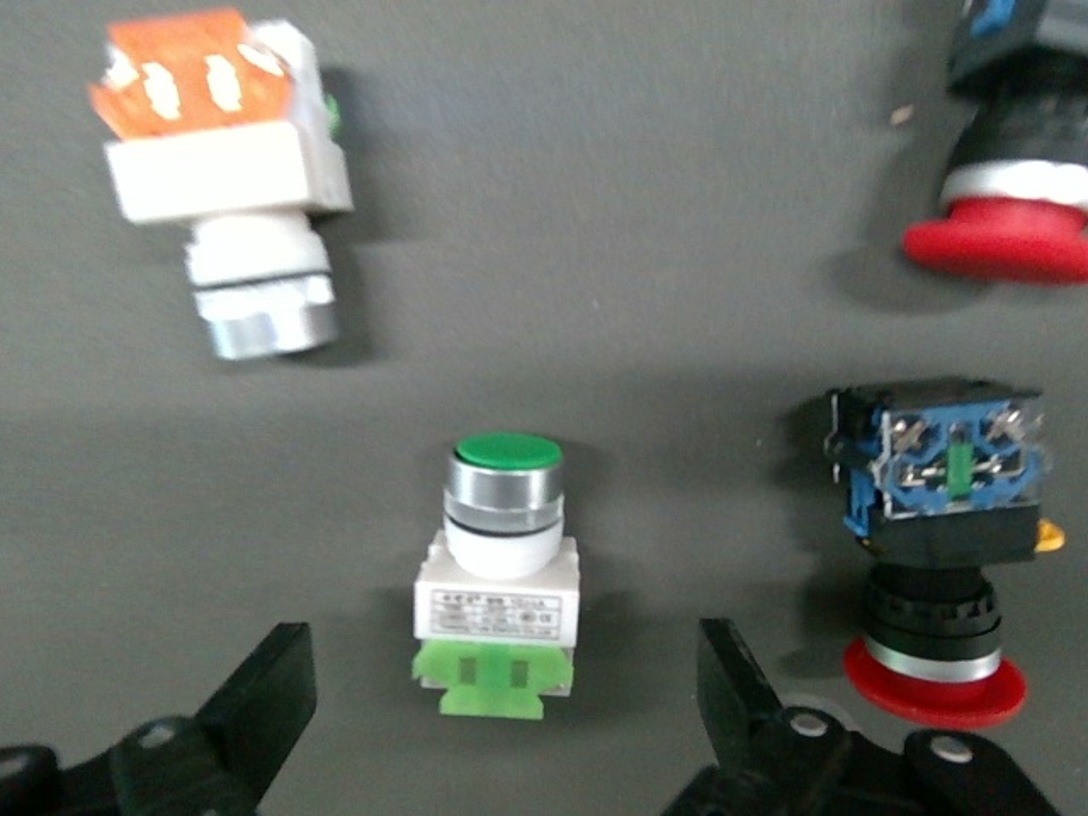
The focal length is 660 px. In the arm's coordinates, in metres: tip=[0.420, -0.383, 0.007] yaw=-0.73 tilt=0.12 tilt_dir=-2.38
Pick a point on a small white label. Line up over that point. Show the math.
Small white label: pixel (459, 612)
Going straight down, the gripper lands at: (507, 664)
Gap right in the image ~ -0.009 m
Gap up in the image ~ 0.020 m
Image right, in the arm's axes = (cos(yaw), sin(yaw)) = (cos(-0.73), sin(-0.73)) = (0.745, -0.667)
Image up, in the arm's axes = (-sin(yaw), cos(yaw)) = (0.667, 0.745)
Move = gap right * image right + gap up * image up = -0.009 * (0.745, -0.667) + 0.020 * (0.667, 0.745) = (0.007, 0.021) m
Target = tip + move = (0.420, -0.383) + (0.007, 0.021) = (0.427, -0.362) m
Length of the move = sqrt(0.007**2 + 0.021**2) = 0.022 m
Lined up already (within 0.02 m)? 0.022 >= 0.02, so no
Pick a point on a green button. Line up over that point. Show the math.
Green button: pixel (500, 451)
Going straight down, the gripper lands at: (507, 664)
Gap right in the image ~ 0.000 m
Gap up in the image ~ 0.055 m
Image right, in the arm's axes = (cos(yaw), sin(yaw)) = (cos(-0.73), sin(-0.73)) = (0.745, -0.667)
Image up, in the arm's axes = (-sin(yaw), cos(yaw)) = (0.667, 0.745)
Move = gap right * image right + gap up * image up = 0.000 * (0.745, -0.667) + 0.055 * (0.667, 0.745) = (0.037, 0.041) m
Target = tip + move = (0.420, -0.383) + (0.037, 0.041) = (0.457, -0.342) m
Length of the move = sqrt(0.037**2 + 0.041**2) = 0.055 m
Lined up already (within 0.02 m)? 0.055 >= 0.02, so no
